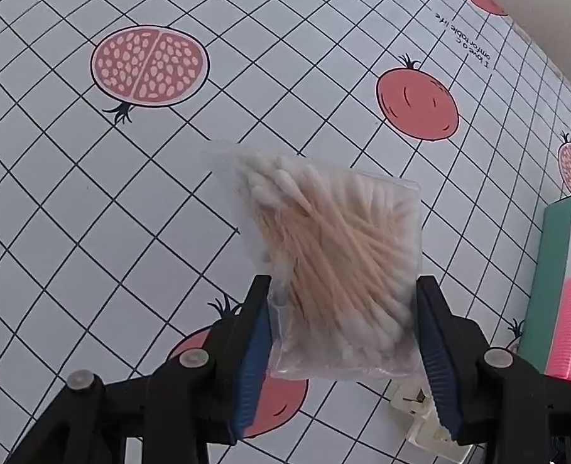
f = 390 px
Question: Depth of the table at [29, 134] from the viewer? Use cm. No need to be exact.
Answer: About 17 cm

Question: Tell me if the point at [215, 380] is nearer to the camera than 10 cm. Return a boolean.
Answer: True

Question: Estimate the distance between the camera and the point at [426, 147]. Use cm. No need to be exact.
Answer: About 25 cm

